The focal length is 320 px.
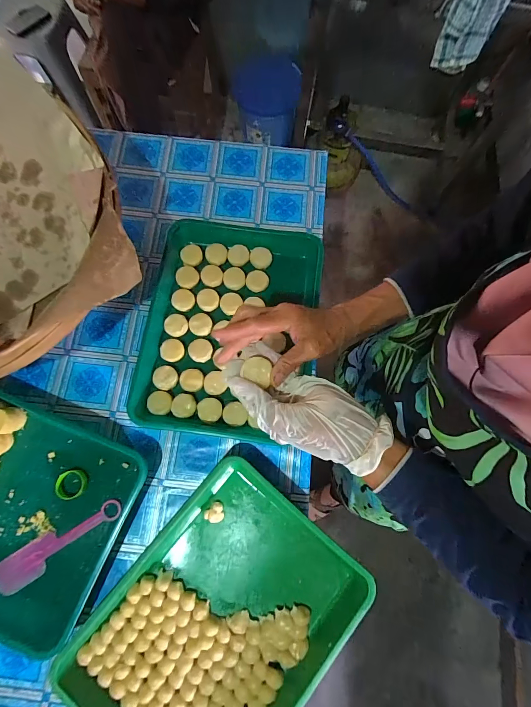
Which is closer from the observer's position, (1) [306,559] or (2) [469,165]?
(1) [306,559]

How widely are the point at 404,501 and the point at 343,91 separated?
170.4 cm

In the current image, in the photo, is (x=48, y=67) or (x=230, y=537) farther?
(x=48, y=67)

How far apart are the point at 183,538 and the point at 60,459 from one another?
0.229 meters

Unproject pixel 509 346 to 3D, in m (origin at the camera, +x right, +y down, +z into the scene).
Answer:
(0.146, -0.004, 0.191)

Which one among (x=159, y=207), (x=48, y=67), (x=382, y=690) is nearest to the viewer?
(x=159, y=207)

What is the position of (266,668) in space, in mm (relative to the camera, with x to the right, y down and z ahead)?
(1, 431, 434)

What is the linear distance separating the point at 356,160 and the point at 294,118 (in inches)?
12.49

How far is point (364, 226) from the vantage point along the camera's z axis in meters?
1.451

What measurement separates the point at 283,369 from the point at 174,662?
43.1 centimetres

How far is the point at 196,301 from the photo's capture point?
0.555 meters

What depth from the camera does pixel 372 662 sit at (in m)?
1.076

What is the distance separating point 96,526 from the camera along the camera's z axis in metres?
0.475

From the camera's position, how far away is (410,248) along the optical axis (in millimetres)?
1457

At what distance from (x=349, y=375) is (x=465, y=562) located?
0.485m

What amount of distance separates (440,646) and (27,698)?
1.253 meters

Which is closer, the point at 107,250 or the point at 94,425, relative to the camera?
the point at 107,250

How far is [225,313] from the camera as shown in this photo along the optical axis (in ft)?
1.823

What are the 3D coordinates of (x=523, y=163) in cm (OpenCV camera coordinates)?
(96.5, -71.1, 118.6)

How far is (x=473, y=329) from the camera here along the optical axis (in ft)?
0.753

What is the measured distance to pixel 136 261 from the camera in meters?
0.444

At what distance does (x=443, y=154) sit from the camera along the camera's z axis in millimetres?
1428

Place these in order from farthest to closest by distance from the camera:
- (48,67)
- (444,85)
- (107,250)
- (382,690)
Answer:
(444,85)
(48,67)
(382,690)
(107,250)
